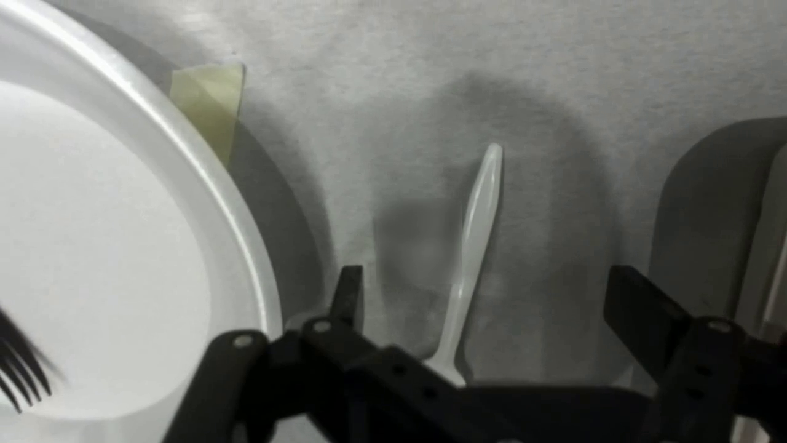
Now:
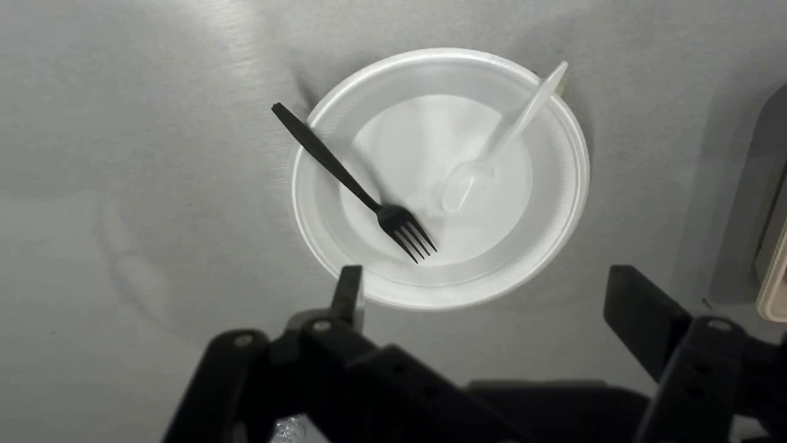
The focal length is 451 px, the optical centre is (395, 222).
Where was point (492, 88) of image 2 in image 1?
[41, 65]
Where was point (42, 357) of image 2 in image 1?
out of view
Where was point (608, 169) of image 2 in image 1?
[371, 274]
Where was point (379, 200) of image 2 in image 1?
out of view
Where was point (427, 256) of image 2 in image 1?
[50, 403]
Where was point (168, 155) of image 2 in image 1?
out of view
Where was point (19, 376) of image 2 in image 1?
out of view
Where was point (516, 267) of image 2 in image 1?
out of view
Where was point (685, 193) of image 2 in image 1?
[536, 340]
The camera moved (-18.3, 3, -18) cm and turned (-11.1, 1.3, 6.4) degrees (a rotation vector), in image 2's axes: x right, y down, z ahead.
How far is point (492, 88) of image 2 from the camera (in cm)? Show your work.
Match in image 1: (41, 65)
Lens distortion: small
Corrected for the turn = (41, 65) rotated by (11.1, -1.3, -6.4) degrees = (-29, 2)
Parallax in x = -29 − 492 = -521 px
Pixels from centre = -29 − 395 = -424 px
Depth = (focal length × move right − pixels from centre × move ahead) / parallax = (451 × (-18.3) − (-424) × (-18)) / (-521) = (-8253.3 − 7632) / (-521) = -15885.3 / (-521) = 30.5 cm
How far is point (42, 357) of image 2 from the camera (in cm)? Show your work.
Match in image 1: out of view, so can't triangulate
Depth ≈ 46.6 cm
